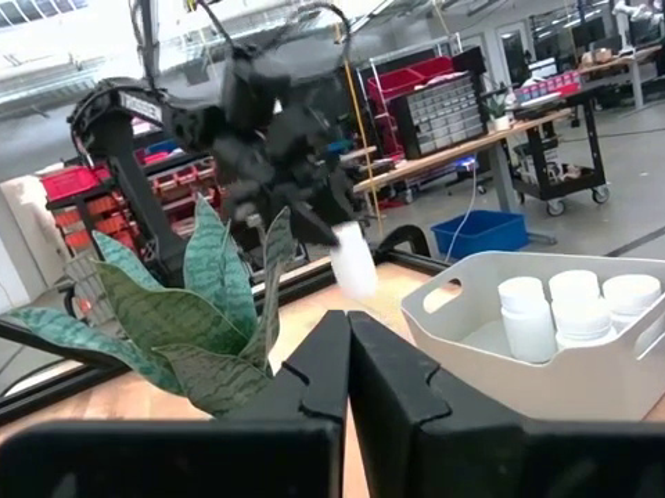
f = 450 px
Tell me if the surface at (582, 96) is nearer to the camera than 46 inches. Nope
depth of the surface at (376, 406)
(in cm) 7.7
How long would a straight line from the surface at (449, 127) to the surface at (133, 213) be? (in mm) 2378
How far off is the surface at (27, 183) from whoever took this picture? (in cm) 440.3
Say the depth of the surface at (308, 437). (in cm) 3.4
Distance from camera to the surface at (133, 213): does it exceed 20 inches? Yep
